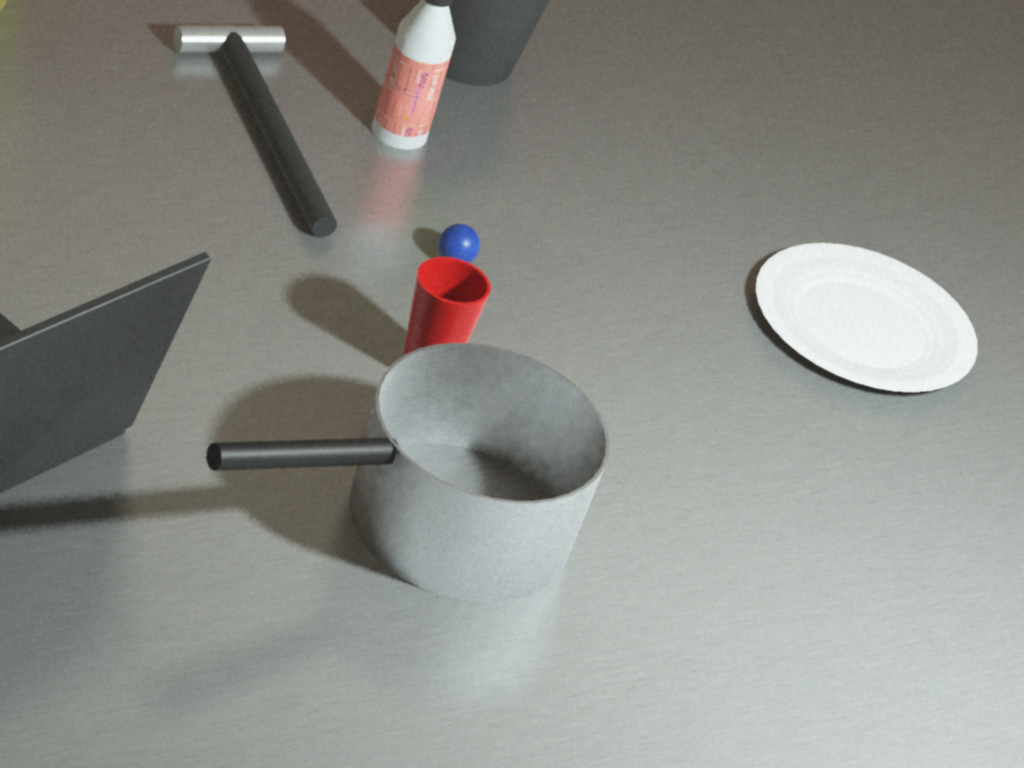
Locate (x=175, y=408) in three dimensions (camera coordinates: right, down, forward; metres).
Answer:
(-0.289, 0.021, 2.431)

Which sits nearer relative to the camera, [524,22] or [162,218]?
[162,218]

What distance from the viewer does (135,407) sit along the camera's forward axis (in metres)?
2.36

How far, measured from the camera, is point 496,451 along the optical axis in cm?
248.1

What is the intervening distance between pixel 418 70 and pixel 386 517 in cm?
60.7

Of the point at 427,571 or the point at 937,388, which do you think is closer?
the point at 427,571

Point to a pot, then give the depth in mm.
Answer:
(470,445), 2482 mm

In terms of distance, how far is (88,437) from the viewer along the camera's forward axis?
7.669 feet

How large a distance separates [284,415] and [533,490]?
0.23m

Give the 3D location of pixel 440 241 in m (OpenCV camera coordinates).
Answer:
(-0.068, -0.135, 2.678)

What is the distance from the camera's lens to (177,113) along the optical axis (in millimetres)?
2770

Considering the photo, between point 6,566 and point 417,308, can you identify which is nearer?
point 6,566

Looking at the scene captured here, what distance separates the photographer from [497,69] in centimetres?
293.8

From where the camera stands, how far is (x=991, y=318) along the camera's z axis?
285.9 centimetres

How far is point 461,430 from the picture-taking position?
2.47 metres

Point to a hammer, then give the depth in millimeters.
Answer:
(263, 106), 2775 millimeters

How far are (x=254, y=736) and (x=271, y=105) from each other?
0.82 meters

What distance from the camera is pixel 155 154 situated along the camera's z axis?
270.8cm

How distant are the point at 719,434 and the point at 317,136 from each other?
0.52 m
